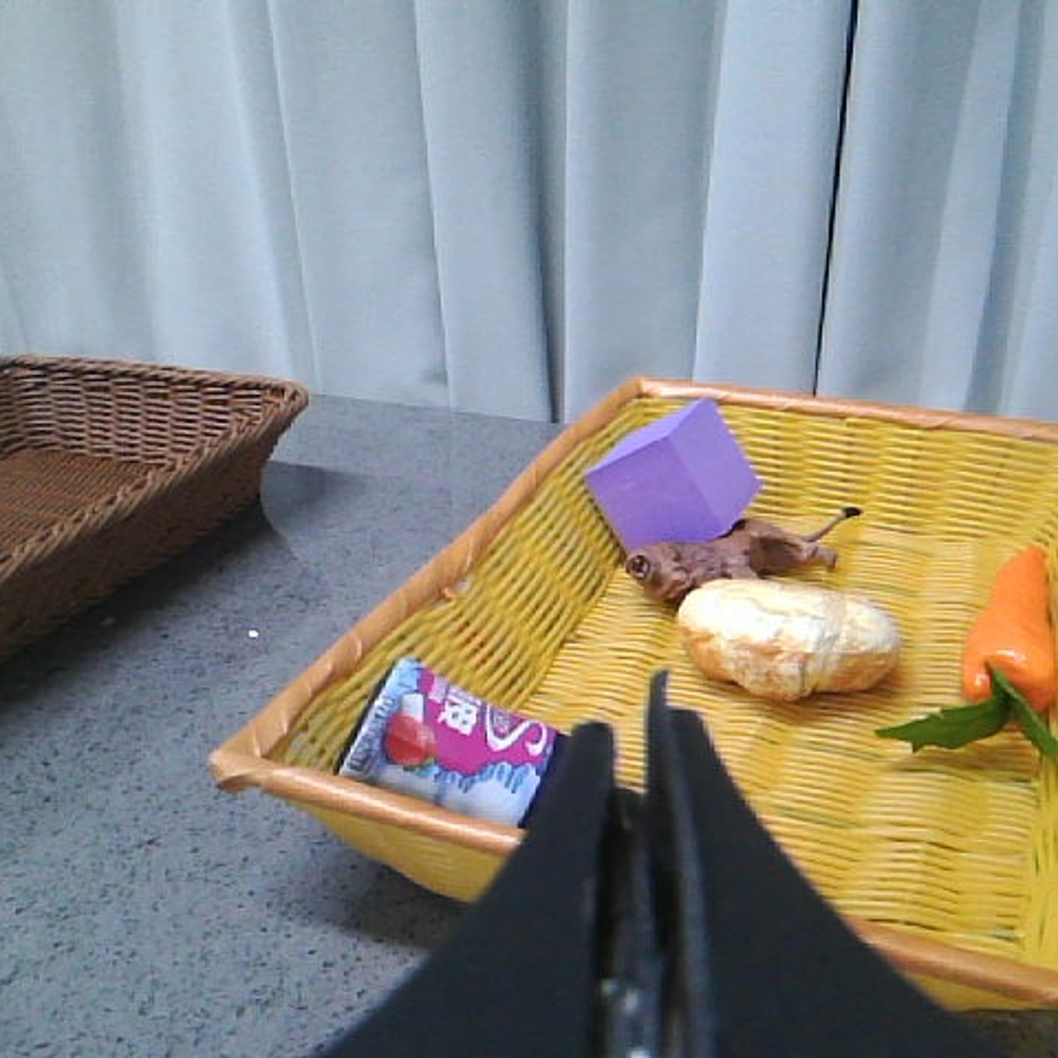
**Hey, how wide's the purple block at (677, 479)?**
about 7.9 centimetres

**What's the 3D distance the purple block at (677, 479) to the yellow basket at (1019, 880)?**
about 23.9 centimetres

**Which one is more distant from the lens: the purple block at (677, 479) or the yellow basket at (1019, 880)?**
the purple block

